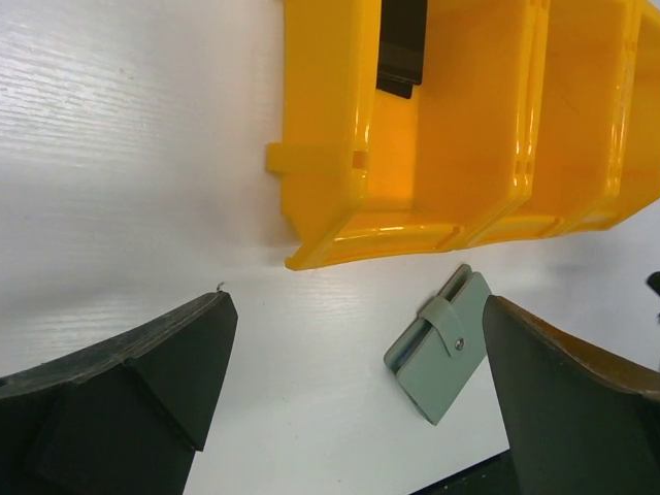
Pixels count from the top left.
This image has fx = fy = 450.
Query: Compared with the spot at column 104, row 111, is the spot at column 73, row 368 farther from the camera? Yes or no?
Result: no
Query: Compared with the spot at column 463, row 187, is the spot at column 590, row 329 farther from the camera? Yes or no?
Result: yes
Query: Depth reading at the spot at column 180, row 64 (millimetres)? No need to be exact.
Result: 210
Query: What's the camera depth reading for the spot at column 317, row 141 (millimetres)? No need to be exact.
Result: 200
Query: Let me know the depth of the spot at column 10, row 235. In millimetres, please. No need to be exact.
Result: 185
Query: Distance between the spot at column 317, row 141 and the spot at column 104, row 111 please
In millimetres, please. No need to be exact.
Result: 89
